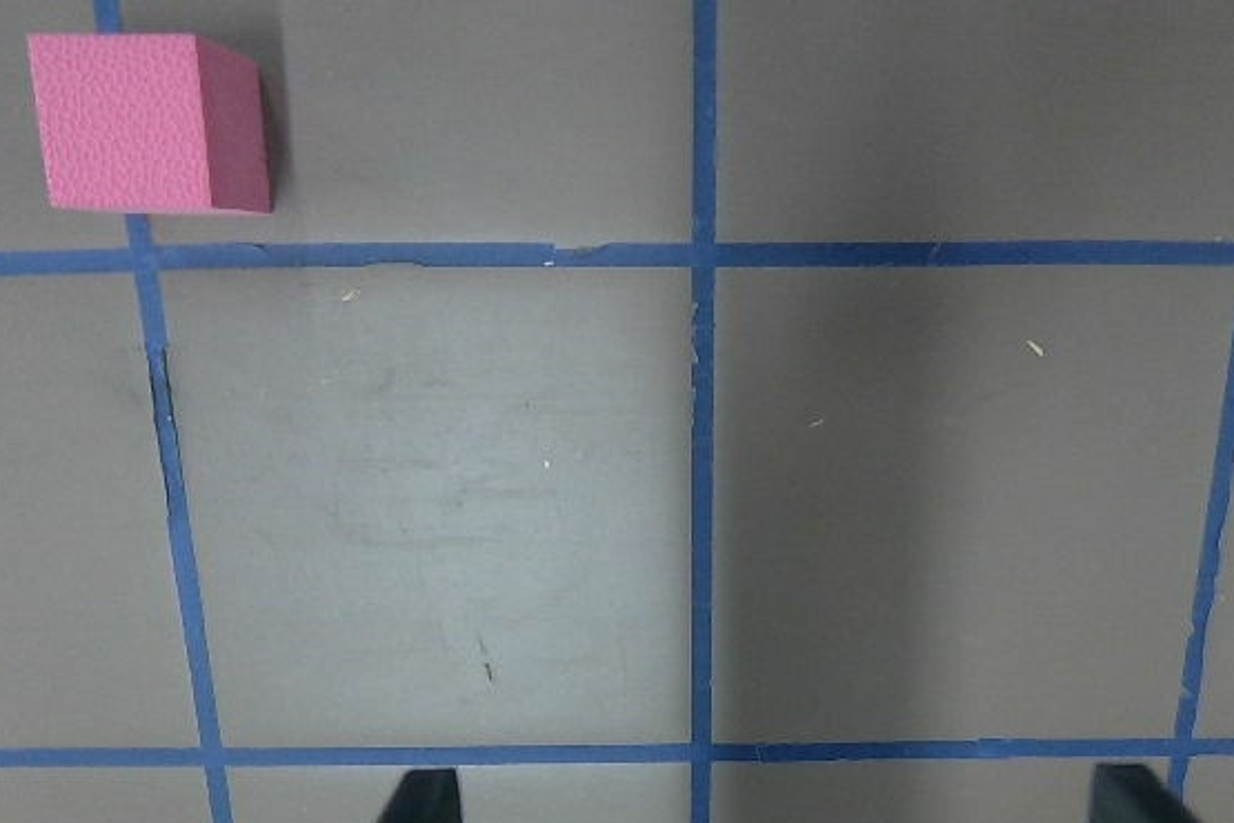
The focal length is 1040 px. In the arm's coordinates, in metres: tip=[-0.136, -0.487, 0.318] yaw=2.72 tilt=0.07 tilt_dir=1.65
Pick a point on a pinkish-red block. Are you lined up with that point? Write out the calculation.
Pinkish-red block: pixel (150, 116)
Spot straight below the gripper: (715, 430)
Error right in the picture ≈ -0.203 m
Error up in the picture ≈ 0.130 m
Picture right, in the arm's axes = (cos(yaw), sin(yaw)) = (cos(2.72), sin(2.72)) = (-0.912, 0.409)
Picture up, in the arm's axes = (-sin(yaw), cos(yaw)) = (-0.409, -0.912)
Move = error right × picture right + error up × picture up = -0.203 × (-0.912, 0.409) + 0.130 × (-0.409, -0.912) = (0.132, -0.202) m
Target = tip + move = (-0.136, -0.487) + (0.132, -0.202) = (-0.004, -0.689) m
Distance to move = √(0.132² + (-0.202)²) = 0.241 m
Lined up (within 0.02 m)? 0.241 ≥ 0.02, so no
